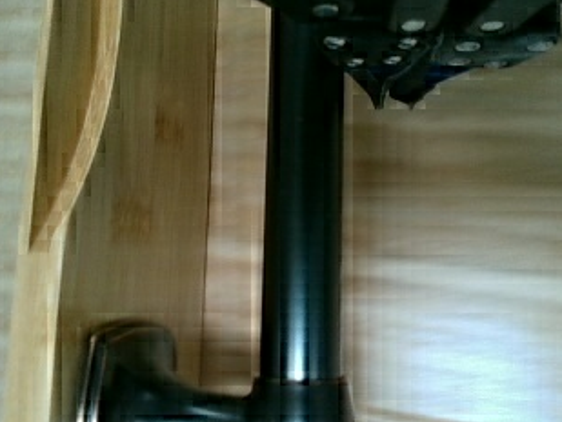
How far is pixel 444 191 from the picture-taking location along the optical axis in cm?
20.5

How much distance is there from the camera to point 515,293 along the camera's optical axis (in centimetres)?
19.6

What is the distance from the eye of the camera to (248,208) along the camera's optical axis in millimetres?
209

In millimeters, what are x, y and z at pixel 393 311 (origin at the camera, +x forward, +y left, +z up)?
(205, -41, -37)

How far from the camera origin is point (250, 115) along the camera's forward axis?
0.21 meters

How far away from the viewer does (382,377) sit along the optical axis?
0.665 feet

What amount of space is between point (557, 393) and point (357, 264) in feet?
0.26

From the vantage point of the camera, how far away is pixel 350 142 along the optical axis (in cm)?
21.4

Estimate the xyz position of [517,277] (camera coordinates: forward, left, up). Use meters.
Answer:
(0.196, -0.082, -0.023)

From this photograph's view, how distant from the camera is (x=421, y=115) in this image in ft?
0.69

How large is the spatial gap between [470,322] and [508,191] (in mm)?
48

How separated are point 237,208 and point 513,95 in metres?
0.11

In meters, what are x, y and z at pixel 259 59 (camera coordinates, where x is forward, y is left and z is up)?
(0.215, 0.008, 0.058)

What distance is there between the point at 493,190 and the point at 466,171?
0.037 feet

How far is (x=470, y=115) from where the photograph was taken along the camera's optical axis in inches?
8.08

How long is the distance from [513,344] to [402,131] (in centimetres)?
8.5

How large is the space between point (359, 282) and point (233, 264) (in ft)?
0.15

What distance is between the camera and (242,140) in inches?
8.39
